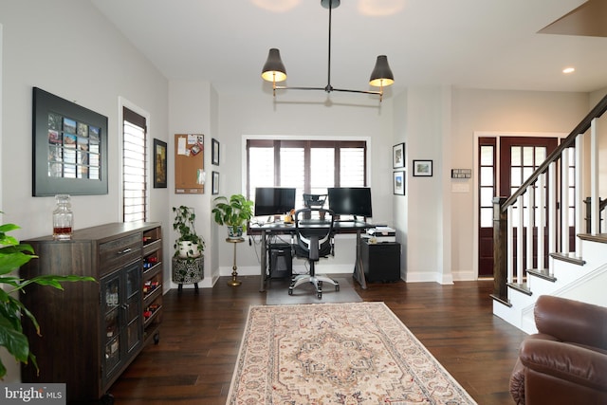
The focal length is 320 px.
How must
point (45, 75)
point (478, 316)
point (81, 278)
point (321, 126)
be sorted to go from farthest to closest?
point (321, 126), point (478, 316), point (45, 75), point (81, 278)

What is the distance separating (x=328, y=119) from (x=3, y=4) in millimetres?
3989

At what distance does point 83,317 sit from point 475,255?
4.91 metres

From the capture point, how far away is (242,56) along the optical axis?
12.0 ft

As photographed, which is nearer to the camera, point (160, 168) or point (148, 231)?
point (148, 231)

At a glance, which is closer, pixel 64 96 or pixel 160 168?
pixel 64 96

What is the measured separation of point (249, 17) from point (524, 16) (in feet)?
8.03

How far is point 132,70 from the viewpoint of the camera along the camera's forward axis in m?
3.35

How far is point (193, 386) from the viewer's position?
7.16 ft

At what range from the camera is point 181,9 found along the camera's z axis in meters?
2.71

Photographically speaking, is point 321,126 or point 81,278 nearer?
point 81,278

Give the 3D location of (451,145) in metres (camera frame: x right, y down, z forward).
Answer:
(2.23, -0.85, 4.80)

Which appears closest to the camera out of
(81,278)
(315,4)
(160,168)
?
(81,278)

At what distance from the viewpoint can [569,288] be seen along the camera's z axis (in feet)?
8.54

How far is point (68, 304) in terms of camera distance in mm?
1859

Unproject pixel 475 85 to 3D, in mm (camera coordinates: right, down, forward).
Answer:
(2512, -1702, 4668)

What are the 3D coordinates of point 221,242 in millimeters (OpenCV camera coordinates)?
(-1285, 624, 5012)

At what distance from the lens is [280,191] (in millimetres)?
4746

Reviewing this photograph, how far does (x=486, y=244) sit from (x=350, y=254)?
2062mm

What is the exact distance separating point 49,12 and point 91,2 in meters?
0.60

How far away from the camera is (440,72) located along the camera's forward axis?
13.6ft

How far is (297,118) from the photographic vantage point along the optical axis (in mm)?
5121

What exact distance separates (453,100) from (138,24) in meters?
4.22
